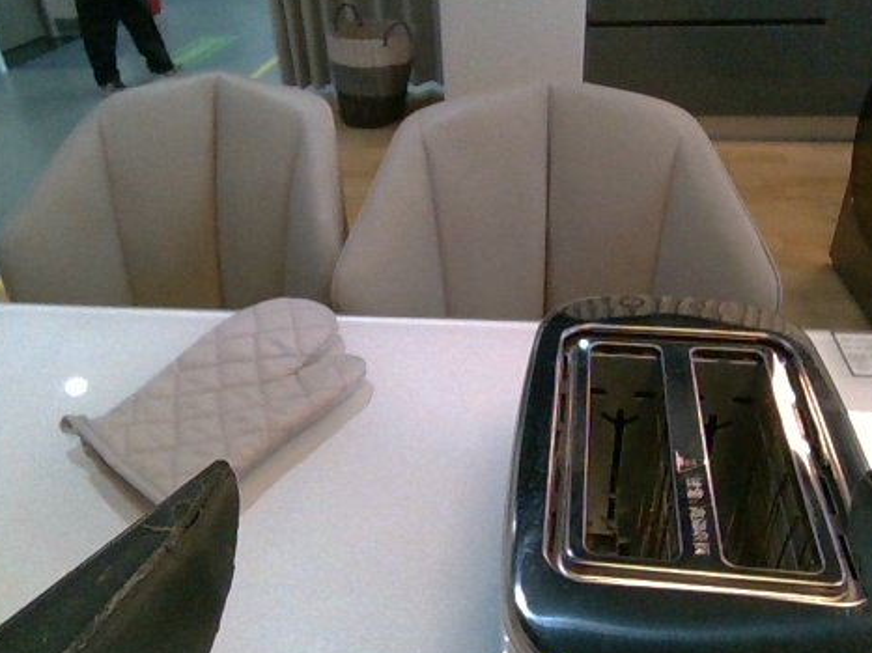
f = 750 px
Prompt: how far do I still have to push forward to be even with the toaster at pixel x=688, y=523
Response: 142 mm.

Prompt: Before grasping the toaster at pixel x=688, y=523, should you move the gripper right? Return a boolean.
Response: True

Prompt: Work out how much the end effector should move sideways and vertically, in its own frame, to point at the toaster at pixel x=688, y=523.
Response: Right by 74 mm / down by 147 mm.

